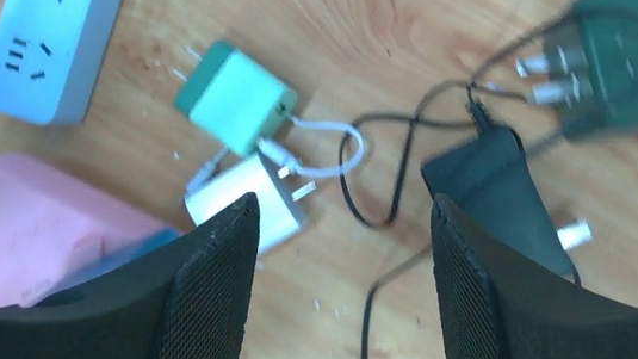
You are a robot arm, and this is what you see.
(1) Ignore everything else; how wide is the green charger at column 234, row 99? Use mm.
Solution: ~48mm
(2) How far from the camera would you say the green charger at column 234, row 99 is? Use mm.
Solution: ~240mm
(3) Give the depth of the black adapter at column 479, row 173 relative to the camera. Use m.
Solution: ~0.227m
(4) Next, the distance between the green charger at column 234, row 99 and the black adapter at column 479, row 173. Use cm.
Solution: ~11.8cm
